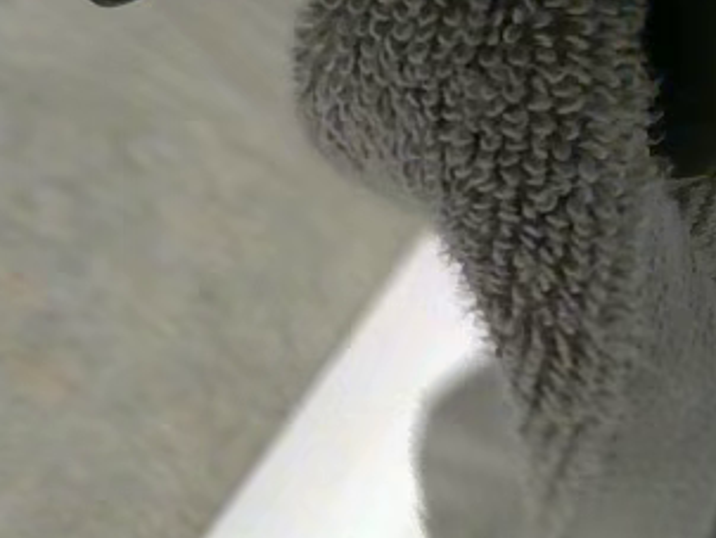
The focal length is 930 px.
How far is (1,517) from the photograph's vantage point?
629mm

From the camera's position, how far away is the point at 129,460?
653 millimetres

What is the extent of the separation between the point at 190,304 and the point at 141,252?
0.159ft

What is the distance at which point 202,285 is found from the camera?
667 mm

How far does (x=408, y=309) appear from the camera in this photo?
0.64 meters

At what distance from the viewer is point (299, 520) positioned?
0.56 metres

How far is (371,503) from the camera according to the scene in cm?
49.1

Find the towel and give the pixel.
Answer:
(525, 119)

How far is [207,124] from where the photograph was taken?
2.190 ft

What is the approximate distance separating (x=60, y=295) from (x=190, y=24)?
7.95 inches

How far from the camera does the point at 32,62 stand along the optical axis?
63.1 cm

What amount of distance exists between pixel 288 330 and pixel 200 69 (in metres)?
0.19

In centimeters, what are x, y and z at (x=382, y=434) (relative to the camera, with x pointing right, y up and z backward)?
(1.5, -9.4, -53.7)

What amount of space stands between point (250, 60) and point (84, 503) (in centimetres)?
31.9

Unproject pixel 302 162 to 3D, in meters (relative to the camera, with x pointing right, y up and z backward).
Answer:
(-0.039, 0.078, -0.689)
